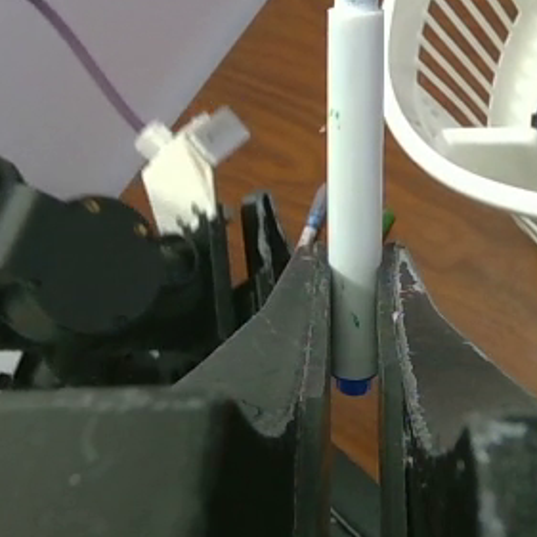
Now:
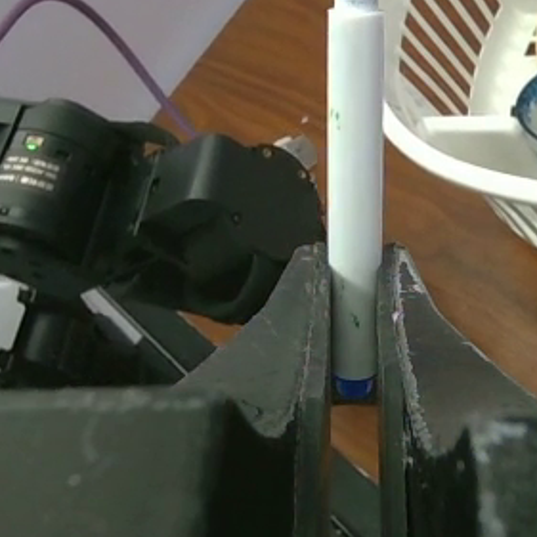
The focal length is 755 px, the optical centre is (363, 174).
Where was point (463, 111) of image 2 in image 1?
[483, 121]
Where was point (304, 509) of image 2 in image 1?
on the gripper
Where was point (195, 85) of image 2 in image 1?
[212, 94]
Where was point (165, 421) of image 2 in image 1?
on the gripper
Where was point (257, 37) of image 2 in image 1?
[273, 46]
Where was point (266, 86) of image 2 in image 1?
[283, 96]
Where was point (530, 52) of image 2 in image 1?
out of view
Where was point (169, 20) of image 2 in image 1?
[185, 30]
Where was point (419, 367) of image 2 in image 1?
on the gripper
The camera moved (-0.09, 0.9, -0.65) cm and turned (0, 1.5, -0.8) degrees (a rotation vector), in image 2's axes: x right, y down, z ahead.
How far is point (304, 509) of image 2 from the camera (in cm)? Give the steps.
In image 1: it moves with the camera, so can't triangulate
Depth by eye ≈ 5.4 cm
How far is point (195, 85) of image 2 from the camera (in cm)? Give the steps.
In image 1: (212, 94)
Lens distortion: small
With the camera's turn undone = (212, 94) rotated by (0, -1.5, 0.8) degrees = (192, 91)
Disparity in y = 91 - 85 = 6 px, too small to triangulate
Depth by eye ≈ 86.3 cm
